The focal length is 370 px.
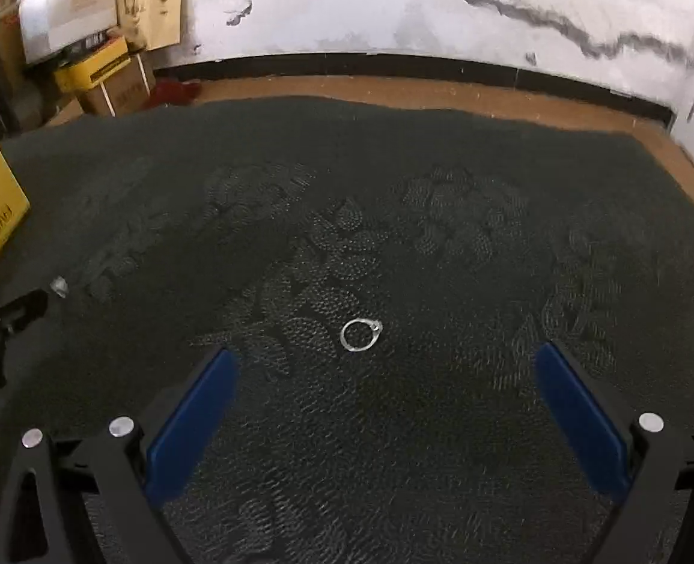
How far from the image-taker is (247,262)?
0.762 ft

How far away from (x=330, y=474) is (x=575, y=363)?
0.119 metres

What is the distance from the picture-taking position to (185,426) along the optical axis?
0.082 metres

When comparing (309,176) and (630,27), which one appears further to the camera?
(630,27)

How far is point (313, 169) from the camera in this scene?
0.930 feet

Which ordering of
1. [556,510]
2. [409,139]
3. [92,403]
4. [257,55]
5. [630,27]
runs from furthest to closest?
[257,55] → [630,27] → [409,139] → [92,403] → [556,510]

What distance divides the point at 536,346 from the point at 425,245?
0.309 ft

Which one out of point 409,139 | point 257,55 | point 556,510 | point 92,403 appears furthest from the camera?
point 257,55

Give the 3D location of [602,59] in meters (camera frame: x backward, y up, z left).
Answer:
(-1.021, 0.897, -1.028)

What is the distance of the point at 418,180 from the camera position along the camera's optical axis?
10.52 inches

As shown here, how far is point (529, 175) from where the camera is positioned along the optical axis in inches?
10.46

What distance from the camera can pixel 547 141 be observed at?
295 millimetres

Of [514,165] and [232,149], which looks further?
[232,149]

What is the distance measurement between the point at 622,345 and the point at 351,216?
0.647ft

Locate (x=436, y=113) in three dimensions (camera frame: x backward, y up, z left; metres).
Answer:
(-0.329, 0.167, -0.087)

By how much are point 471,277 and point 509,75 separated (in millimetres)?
1419

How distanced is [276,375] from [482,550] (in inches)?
5.27

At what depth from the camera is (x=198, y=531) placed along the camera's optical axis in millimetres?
137

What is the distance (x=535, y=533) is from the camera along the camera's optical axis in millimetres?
124

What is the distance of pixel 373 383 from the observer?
180 mm

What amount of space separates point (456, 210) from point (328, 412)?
16.1 centimetres

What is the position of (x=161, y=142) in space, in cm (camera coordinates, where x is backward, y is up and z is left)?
(-33.7, 14.2, 20.3)

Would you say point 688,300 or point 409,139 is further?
point 409,139
